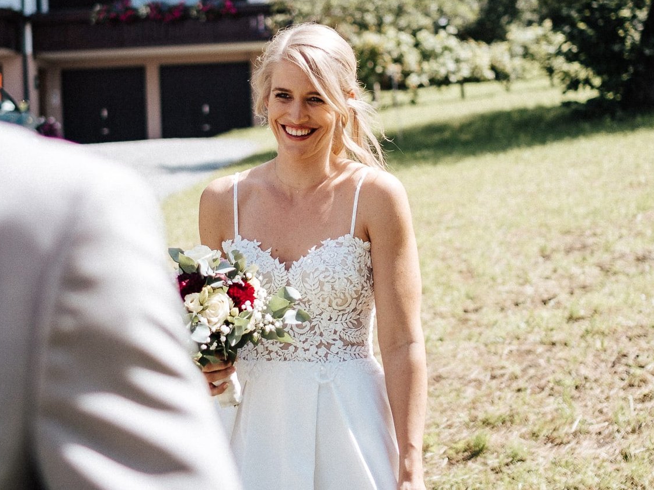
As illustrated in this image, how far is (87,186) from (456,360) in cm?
687

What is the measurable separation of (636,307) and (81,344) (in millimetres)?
7729

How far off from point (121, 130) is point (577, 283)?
2466 cm

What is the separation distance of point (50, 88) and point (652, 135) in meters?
21.7

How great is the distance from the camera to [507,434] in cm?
699

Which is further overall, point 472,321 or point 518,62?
point 518,62

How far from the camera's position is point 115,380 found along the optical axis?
1267 mm

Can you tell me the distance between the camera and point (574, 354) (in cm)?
787

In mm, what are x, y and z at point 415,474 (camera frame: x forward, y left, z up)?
(3686, -301, -783)

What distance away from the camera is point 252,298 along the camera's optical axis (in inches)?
149

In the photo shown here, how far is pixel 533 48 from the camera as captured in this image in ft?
107

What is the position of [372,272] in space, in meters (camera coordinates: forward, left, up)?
(3.92, -0.17, -0.10)

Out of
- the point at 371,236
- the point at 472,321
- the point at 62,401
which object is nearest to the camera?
the point at 62,401

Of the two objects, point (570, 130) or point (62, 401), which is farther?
point (570, 130)

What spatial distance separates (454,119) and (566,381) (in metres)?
14.8

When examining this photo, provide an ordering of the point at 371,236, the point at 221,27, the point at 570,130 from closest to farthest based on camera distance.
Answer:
the point at 371,236, the point at 570,130, the point at 221,27

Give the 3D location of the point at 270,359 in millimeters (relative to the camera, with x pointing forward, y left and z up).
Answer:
(4076, 221, -438)

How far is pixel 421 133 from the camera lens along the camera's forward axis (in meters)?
20.1

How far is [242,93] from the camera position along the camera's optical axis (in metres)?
31.1

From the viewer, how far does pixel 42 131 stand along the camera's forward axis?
1877cm

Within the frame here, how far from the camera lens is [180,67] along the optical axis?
103 ft

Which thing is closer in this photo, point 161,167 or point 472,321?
point 472,321

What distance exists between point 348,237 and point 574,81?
1590 cm
